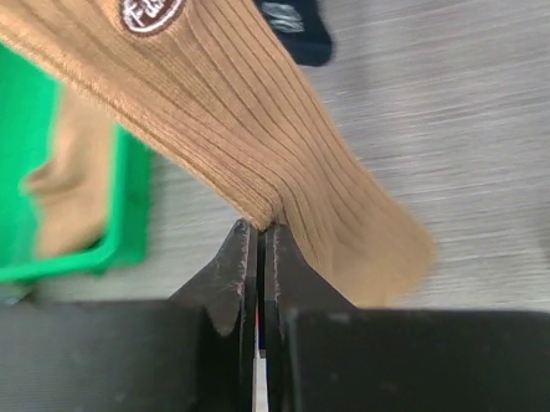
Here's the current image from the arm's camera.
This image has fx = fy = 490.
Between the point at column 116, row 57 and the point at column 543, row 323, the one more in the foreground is the point at column 543, row 323.
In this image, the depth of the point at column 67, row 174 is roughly 44.6 cm.
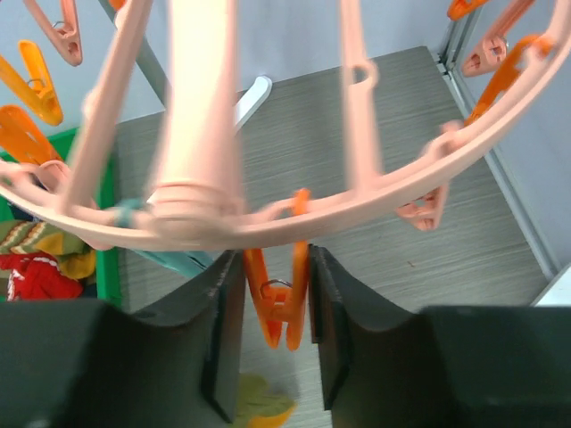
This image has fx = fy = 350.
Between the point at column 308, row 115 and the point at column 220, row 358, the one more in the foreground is the point at column 220, row 358.
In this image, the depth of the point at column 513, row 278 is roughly 46.9 cm.
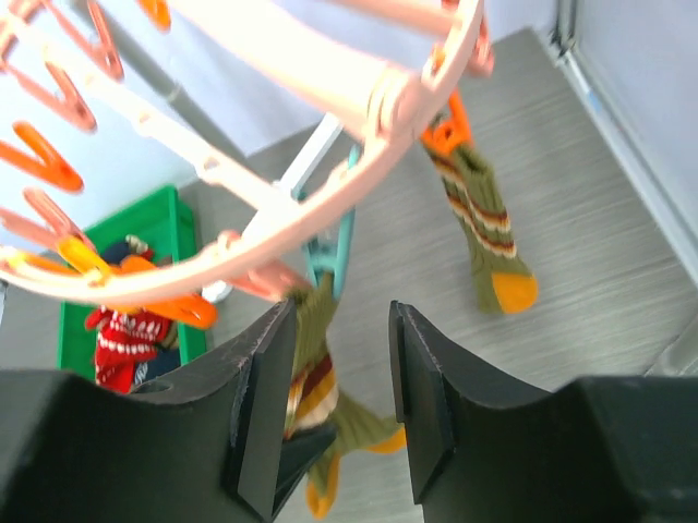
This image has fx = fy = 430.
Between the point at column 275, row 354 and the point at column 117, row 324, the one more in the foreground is the point at column 275, row 354.
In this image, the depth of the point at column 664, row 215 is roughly 47.2 cm.
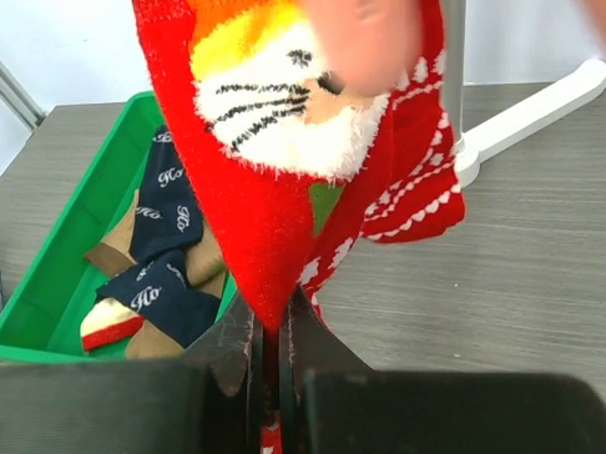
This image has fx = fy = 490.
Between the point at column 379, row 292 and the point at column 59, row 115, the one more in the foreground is the point at column 379, row 292.
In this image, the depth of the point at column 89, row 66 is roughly 72.2 cm.
